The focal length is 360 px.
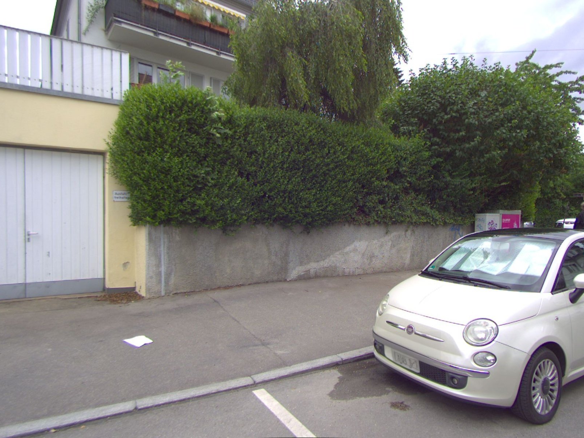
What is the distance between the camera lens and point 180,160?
243 inches

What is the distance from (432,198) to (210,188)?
19.6 ft

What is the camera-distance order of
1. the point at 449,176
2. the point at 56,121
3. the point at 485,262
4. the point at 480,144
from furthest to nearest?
the point at 449,176 > the point at 480,144 > the point at 56,121 > the point at 485,262

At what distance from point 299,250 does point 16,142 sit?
5244 mm

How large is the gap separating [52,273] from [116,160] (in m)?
2.23

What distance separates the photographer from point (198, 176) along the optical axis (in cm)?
633

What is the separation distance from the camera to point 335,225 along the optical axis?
7.93m

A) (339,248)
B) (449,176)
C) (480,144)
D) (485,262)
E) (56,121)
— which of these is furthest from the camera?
(449,176)

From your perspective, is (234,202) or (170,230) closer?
(170,230)

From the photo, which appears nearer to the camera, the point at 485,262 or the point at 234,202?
the point at 485,262

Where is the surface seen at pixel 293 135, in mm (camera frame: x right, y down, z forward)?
(34, -1555, 6984)

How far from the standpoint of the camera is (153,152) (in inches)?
236

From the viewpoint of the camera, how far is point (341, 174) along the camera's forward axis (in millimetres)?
7594

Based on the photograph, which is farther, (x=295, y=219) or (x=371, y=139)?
(x=371, y=139)

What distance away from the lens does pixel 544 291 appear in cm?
299

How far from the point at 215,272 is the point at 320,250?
7.54ft

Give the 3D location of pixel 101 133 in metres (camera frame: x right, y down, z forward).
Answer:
(-3.37, -1.45, 6.50)

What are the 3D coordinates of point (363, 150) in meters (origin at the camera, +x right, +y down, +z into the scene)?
(1.57, -1.44, 7.84)

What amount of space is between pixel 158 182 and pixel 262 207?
1.92 meters

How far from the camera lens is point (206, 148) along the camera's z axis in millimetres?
6377

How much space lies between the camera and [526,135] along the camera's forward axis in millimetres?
9593

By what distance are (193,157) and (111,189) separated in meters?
1.61

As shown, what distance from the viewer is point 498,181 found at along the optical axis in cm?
1065
